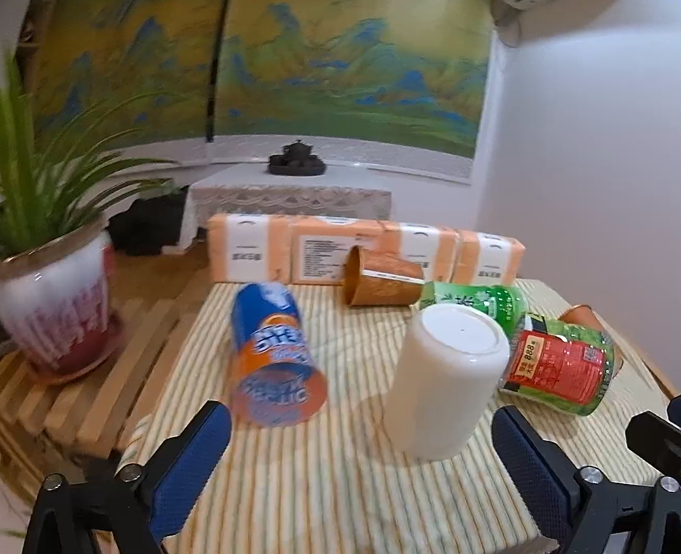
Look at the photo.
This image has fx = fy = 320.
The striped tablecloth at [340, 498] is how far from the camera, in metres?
Roughly 0.173 m.
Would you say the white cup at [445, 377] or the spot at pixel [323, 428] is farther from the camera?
Farther: the spot at pixel [323, 428]
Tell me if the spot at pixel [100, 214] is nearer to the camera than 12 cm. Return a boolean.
False
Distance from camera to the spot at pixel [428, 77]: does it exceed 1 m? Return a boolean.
True
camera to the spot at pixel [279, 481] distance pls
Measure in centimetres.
About 18.1 cm from the camera.
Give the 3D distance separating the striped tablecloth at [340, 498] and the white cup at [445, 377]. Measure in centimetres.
It's about 10.5 cm.
